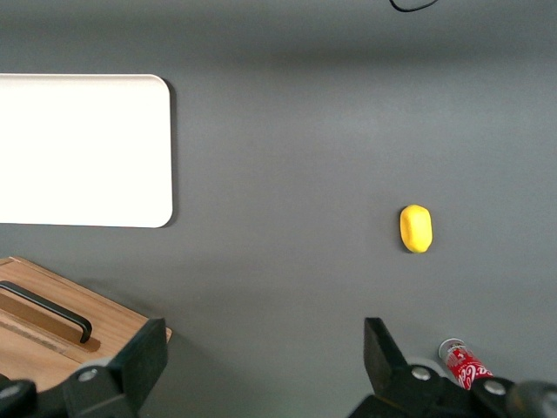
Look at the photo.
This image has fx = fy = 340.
### Find the depth of the tray at <82, 149>. In centimeters, please.
59

### How far is pixel <269, 277> from the tray at <82, 149>, in centimeters?
41

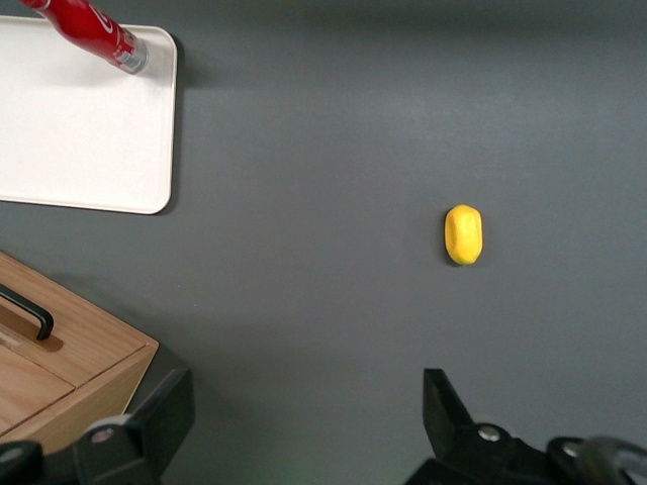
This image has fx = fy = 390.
### Find the depth of pixel <121, 424>. In centimeters, please.
10

### How far is pixel <251, 456> from pixel <6, 299>, in centimeters?
40

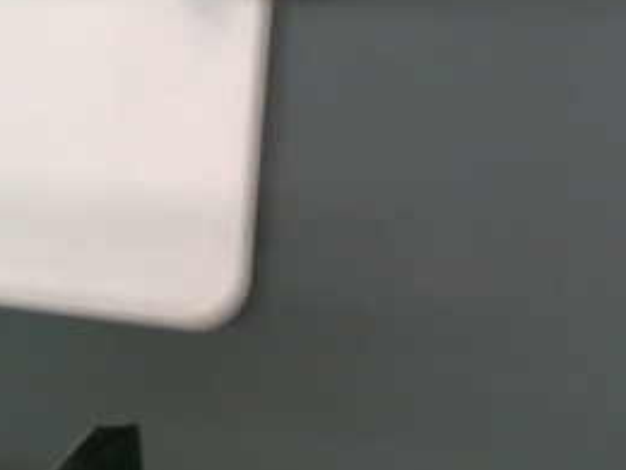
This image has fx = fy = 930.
### Find the depth of pixel <557, 300>. In centimeters, please.
52

### How far is pixel <441, 148> from pixel <557, 300>, in centimeters?
11

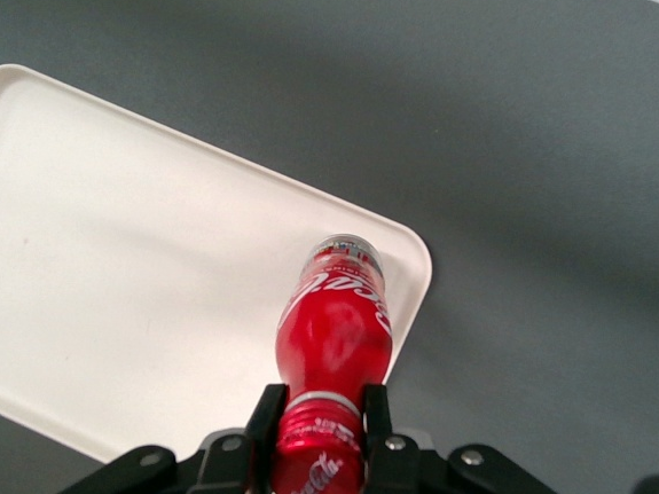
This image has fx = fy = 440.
### Find the depth of pixel <290, 158>. In centimeters, please.
33

### How far is the cream-white tray at <124, 258> from the coke bottle at <334, 332>, in centimeters?
26

